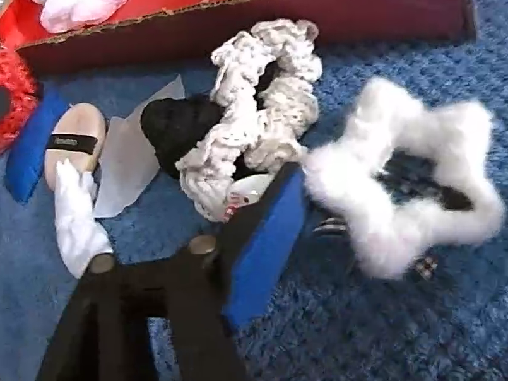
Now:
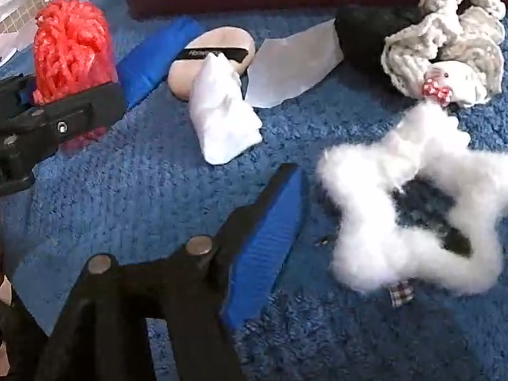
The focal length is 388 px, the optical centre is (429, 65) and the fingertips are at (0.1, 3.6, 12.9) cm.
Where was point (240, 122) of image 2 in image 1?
[88, 241]
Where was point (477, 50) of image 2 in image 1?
[279, 154]
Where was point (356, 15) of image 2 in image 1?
[156, 122]
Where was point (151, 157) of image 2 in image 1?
[46, 257]
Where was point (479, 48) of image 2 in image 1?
[282, 151]
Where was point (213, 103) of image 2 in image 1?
[65, 222]
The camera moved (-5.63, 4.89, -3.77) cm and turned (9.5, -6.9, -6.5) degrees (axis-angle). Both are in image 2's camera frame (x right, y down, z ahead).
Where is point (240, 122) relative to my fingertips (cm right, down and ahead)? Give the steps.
Match in image 1: (88, 241)
Lens distortion: too large to triangulate
Depth by eye ≈ 13.6 cm
Right of the camera ≈ -7.3 cm
Down from the camera ≈ 2.2 cm
From the fingertips = (right, down, depth) − fingertips = (-7.3, 2.2, 13.6) − (0.1, 3.6, 12.9) = (-7.4, -1.4, 0.7) cm
Between the fingers? no
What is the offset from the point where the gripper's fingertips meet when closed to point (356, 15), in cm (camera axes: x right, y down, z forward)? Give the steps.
Match in image 1: (156, 122)
Lens distortion: too large to triangulate
Depth by eye ≈ 15.9 cm
Right of the camera = (x − centre x) × depth ÷ focal length = (356 − 429) × 15.9 ÷ 388 = -3.0 cm
Down from the camera = (y − centre y) × depth ÷ focal length = (15 − 65) × 15.9 ÷ 388 = -2.0 cm
From the fingertips = (right, down, depth) − fingertips = (-3.0, -2.0, 15.9) − (0.1, 3.6, 12.9) = (-3.1, -5.6, 3.0) cm
Between the fingers? no
